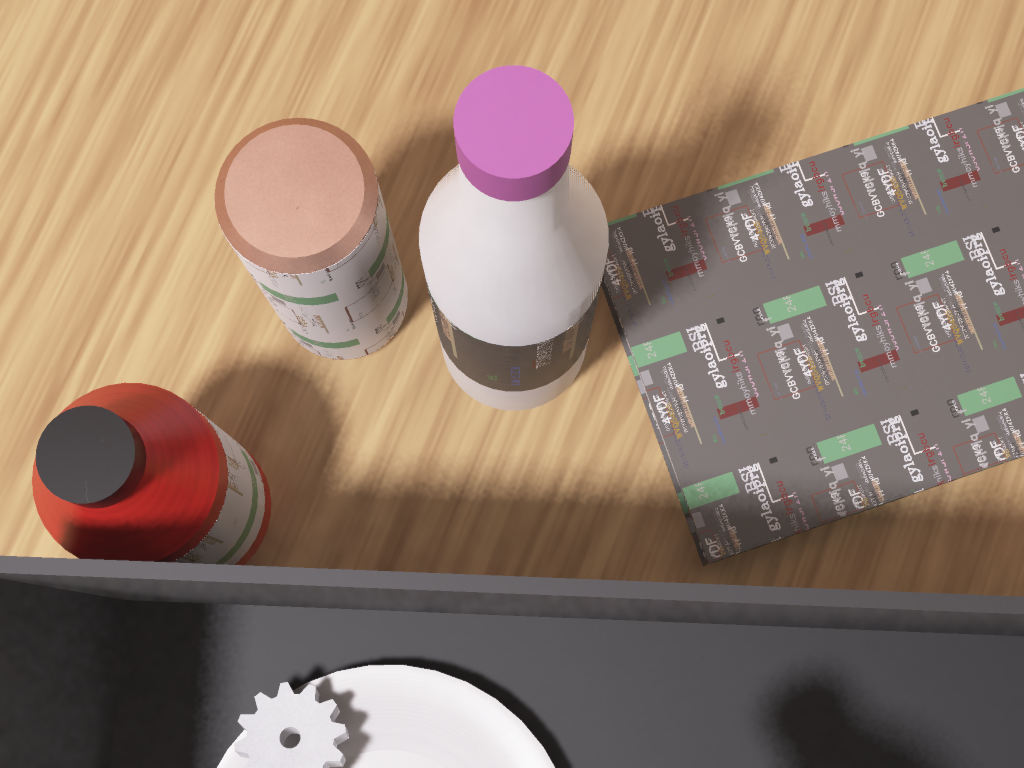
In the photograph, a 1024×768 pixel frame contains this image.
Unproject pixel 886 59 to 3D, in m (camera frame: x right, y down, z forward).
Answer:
(0.162, -0.140, 0.590)

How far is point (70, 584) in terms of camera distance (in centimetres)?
42.8

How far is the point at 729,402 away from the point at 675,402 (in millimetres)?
21

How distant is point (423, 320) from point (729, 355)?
0.415 feet

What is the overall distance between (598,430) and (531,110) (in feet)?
0.776

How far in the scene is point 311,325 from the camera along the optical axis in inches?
19.81

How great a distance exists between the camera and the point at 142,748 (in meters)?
0.529

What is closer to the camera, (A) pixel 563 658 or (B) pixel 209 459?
(B) pixel 209 459

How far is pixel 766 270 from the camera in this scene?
1.811ft

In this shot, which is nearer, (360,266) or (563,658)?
(360,266)

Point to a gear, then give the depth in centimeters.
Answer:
(289, 722), 50.0 centimeters

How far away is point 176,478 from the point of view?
43.8 cm

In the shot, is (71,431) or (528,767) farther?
(528,767)

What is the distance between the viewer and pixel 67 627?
18.52 inches

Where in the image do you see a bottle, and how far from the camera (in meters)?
(148,481), 0.428 meters

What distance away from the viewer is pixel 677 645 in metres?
0.536

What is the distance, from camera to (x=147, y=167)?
0.580m

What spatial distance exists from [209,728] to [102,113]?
263mm

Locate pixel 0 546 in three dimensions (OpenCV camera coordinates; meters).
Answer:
(-0.206, 0.065, 0.548)
